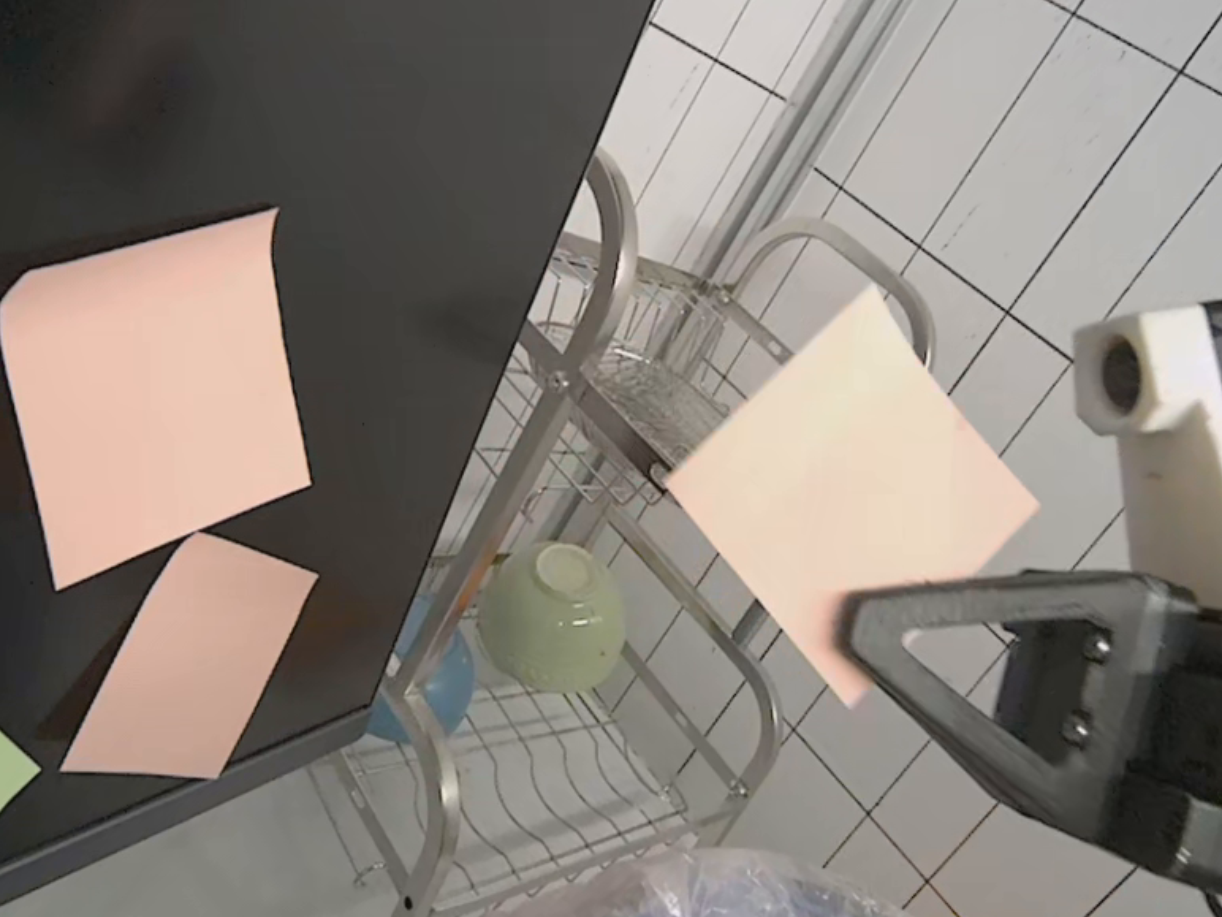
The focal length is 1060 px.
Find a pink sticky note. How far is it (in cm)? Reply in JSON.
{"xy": [850, 491], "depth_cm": 26.8}
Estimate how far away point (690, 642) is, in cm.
83.5
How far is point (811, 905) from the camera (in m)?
0.359
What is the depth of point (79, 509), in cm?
27.3
